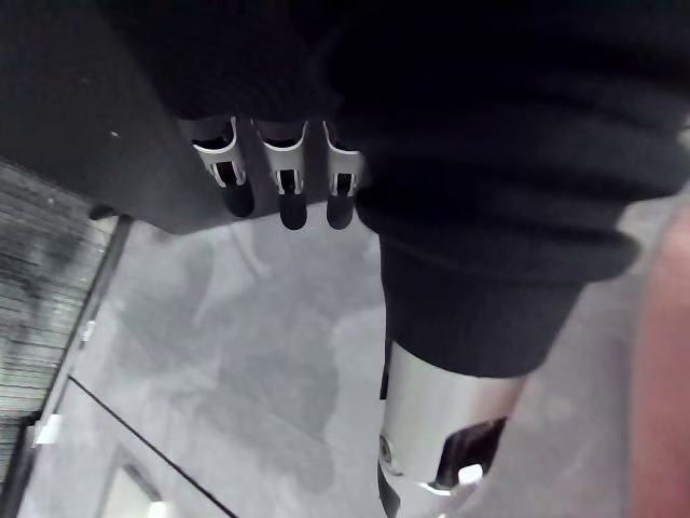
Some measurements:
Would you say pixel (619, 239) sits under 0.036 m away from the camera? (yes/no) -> no
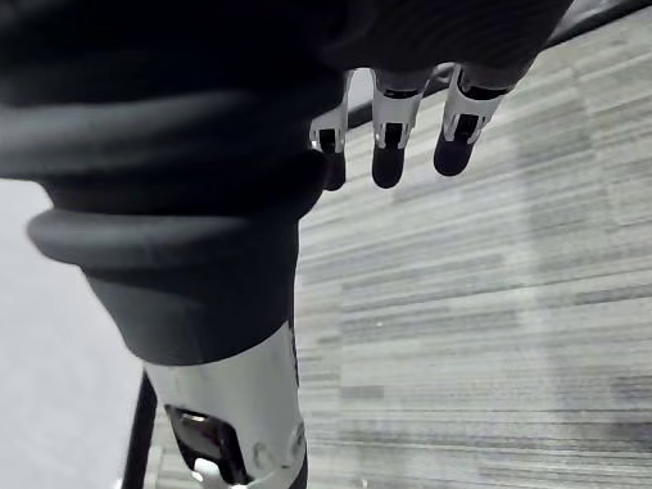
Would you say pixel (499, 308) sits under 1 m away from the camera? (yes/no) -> yes
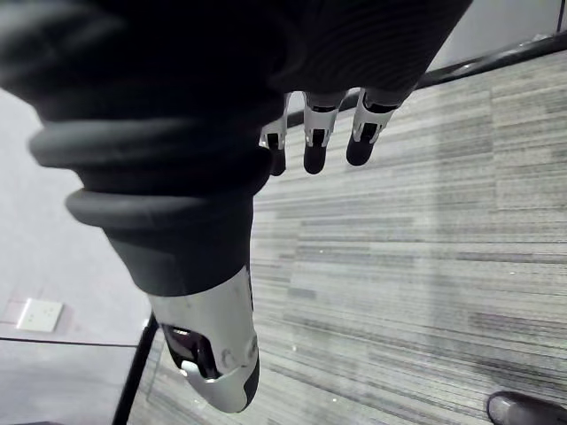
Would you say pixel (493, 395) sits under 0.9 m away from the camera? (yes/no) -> yes
